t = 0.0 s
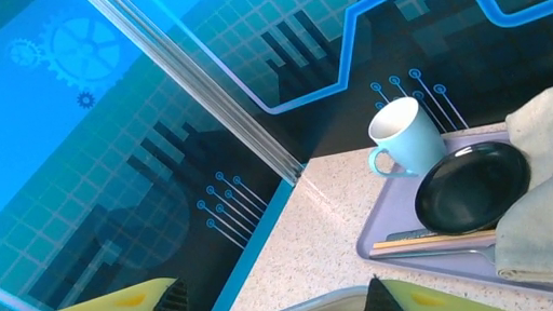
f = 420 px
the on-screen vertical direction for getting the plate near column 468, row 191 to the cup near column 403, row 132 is up
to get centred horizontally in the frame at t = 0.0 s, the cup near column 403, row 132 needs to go left.
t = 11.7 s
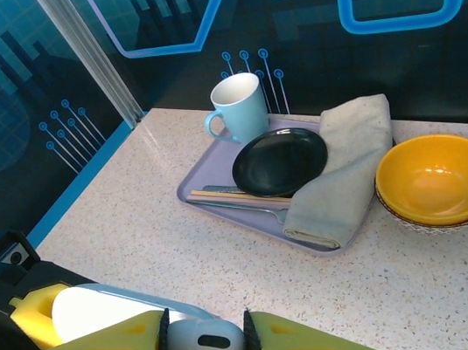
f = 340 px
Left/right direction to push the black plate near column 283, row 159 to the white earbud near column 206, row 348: left.
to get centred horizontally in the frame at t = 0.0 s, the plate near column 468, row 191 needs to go left.
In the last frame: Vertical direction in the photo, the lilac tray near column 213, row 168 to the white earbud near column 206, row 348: down.
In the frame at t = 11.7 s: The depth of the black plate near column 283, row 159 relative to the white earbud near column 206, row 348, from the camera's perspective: farther.
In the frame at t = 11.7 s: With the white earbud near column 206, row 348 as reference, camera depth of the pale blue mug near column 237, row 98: farther.
